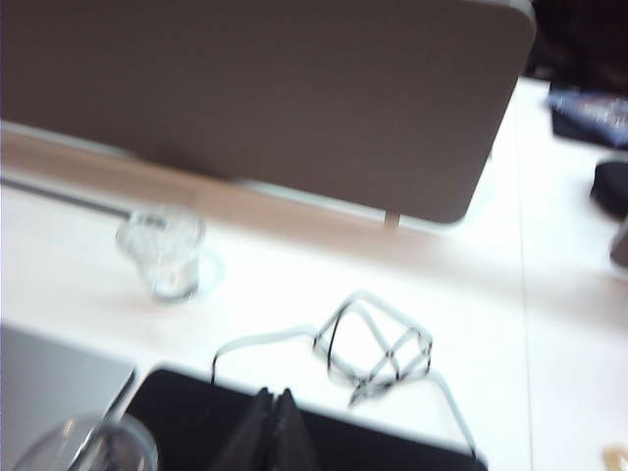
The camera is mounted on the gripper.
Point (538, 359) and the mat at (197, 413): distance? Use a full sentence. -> The segment joining point (538, 359) and the mat at (197, 413) has a length of 398 mm.
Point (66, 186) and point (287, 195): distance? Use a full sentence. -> The segment joining point (66, 186) and point (287, 195) has a length of 359 mm.
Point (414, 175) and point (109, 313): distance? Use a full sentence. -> The segment joining point (414, 175) and point (109, 313) has a length of 438 mm.
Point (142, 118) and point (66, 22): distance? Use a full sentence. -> The segment joining point (142, 118) and point (66, 22) has a length of 160 mm.
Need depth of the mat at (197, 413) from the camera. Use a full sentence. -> The depth at the mat at (197, 413) is 460 mm.
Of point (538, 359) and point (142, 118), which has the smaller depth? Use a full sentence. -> Between point (142, 118) and point (538, 359), the nearer to the camera turns out to be point (538, 359).
